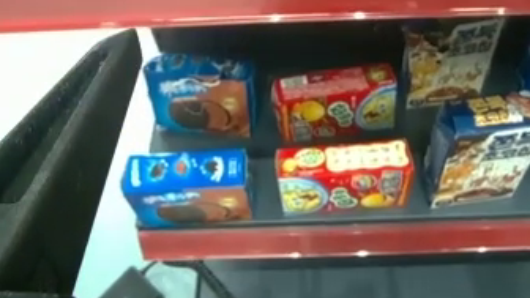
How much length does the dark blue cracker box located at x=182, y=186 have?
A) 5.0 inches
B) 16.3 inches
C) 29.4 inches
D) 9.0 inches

A

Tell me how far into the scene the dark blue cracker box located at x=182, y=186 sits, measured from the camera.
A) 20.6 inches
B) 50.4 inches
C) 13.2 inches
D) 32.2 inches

A

